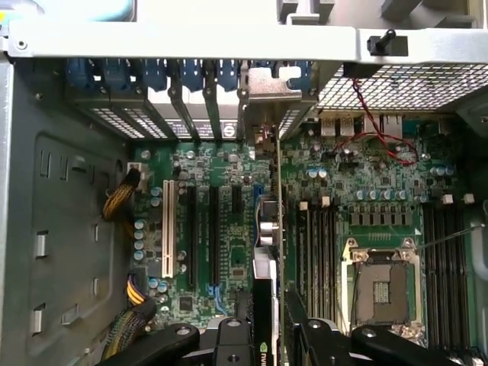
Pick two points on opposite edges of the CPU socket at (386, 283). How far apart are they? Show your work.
True size ≈ 7.6 cm
Endpoints: (341, 283), (419, 283)
Size in pixels = 419 - 341 = 78 px
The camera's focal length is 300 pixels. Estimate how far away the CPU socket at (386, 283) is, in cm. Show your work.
Depth = focal length · true size / size in pixels = 300 · 7.6 / 78 = 29.2 cm
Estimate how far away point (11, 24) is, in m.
0.132
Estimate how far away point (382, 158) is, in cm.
29.0
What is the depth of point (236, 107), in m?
0.195
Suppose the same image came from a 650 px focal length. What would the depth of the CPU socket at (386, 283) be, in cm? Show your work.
Depth = focal length · true size / size in pixels = 650 · 7.6 / 78 = 63.3 cm
